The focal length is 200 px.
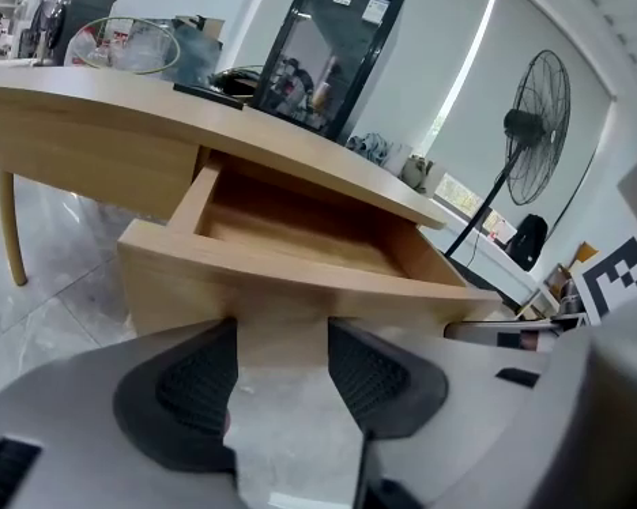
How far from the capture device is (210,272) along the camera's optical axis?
7.8 cm

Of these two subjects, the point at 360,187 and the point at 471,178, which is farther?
the point at 471,178

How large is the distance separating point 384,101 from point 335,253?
160.4 centimetres

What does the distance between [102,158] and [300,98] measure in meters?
0.696

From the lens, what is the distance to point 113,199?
6.52 inches

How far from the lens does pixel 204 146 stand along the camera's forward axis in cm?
14.6

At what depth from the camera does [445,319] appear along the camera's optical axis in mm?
197

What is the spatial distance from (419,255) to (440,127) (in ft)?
5.293

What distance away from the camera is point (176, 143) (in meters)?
0.140

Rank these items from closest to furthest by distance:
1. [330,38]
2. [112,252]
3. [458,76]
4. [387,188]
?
[387,188]
[112,252]
[330,38]
[458,76]

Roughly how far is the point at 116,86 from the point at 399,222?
52.2 centimetres

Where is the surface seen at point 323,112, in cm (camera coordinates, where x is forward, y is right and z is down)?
(62.1, 3.0, -49.8)

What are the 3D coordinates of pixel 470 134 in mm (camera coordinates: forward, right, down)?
(1318, 1263, -899)

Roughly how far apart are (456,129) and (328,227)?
5.699 ft

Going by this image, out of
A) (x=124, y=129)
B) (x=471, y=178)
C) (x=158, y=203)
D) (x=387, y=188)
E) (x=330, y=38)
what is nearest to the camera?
(x=124, y=129)

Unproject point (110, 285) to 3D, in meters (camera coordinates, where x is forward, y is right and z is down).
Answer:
(0.360, -0.497, 0.100)

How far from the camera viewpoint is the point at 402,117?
1.342 meters

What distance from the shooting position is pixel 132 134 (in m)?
0.118

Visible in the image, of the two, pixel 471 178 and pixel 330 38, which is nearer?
pixel 330 38

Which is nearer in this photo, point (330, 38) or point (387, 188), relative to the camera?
point (387, 188)

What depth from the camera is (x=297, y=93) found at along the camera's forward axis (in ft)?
1.968

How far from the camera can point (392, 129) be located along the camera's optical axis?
55.32 inches

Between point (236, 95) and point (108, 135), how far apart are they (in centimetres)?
107.0
